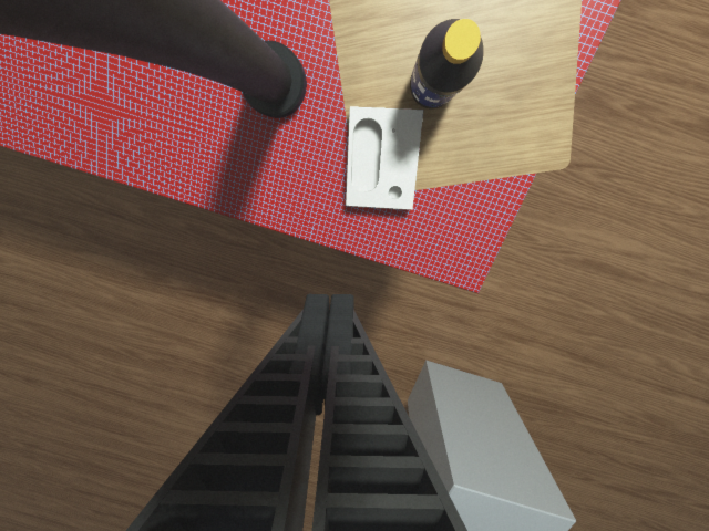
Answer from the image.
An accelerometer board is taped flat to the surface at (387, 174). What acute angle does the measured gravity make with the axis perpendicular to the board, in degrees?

0°

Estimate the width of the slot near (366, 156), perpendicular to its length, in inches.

1.6 inches

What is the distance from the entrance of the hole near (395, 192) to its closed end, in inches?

0.7 inches

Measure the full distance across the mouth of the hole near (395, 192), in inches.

0.8 inches

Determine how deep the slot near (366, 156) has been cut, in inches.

0.7 inches

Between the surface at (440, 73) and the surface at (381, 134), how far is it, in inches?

5.4 inches

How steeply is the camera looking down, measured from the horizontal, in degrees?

70°

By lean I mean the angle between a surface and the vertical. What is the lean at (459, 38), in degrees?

90°

